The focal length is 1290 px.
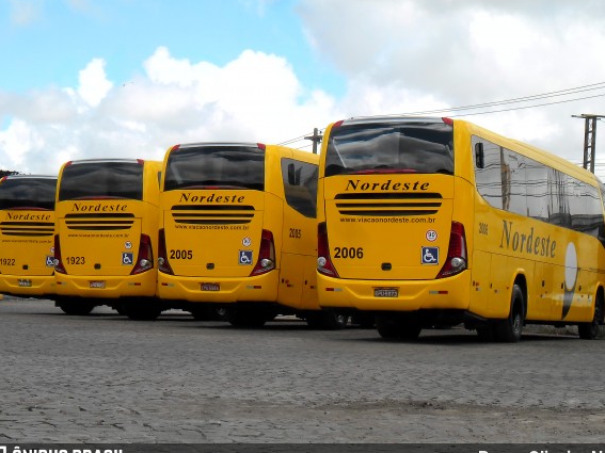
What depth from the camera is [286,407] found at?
33.5ft

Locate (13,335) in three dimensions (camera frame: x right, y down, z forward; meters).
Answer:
(-4.39, 1.65, 19.60)

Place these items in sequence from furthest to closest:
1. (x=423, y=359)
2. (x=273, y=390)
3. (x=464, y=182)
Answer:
(x=464, y=182) > (x=423, y=359) > (x=273, y=390)

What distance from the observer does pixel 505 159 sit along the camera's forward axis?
2103cm

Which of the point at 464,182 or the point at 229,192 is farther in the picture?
the point at 229,192

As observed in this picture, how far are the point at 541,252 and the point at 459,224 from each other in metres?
4.30

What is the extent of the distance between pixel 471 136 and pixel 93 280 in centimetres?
1106

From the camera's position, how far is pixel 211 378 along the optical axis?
12.5m

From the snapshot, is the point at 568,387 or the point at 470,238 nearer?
the point at 568,387

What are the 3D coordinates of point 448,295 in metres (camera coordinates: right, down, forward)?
(2.18, 1.04, 19.26)

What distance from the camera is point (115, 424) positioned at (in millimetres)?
8899

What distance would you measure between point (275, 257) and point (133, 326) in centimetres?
303

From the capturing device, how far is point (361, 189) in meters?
19.9

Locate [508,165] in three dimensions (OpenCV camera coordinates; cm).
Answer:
(338, -100, 2116)

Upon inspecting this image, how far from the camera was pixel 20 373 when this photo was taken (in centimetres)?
1265

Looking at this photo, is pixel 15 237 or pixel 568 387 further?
pixel 15 237

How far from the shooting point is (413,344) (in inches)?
781

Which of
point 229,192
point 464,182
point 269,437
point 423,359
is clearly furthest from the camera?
point 229,192

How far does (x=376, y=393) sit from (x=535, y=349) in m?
8.87

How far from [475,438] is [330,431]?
99 centimetres

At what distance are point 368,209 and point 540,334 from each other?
10.8 meters

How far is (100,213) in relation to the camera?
1091 inches

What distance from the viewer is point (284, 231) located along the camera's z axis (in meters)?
24.0
